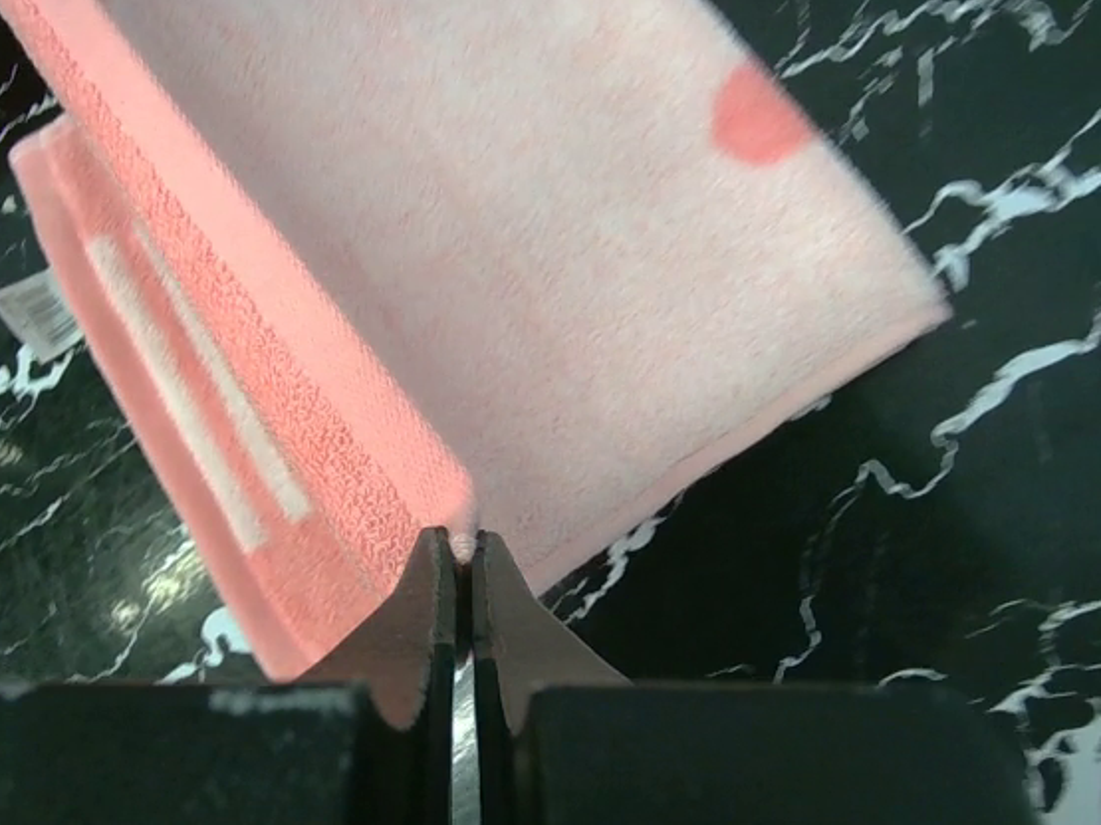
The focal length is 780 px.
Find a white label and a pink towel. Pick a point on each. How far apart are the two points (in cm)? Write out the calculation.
White label: pixel (32, 306), depth ≈ 28.7 cm
Pink towel: pixel (512, 250), depth ≈ 24.4 cm
Gap across the image ≈ 17.7 cm
Depth gap = 28.7 − 24.4 = 4.3 cm
Total distance = √(gap across the image² + depth gap²) = √(17.7² + 4.3²) = 18.2 cm
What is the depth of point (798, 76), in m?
0.249
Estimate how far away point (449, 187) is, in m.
0.249
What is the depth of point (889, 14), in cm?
24.7
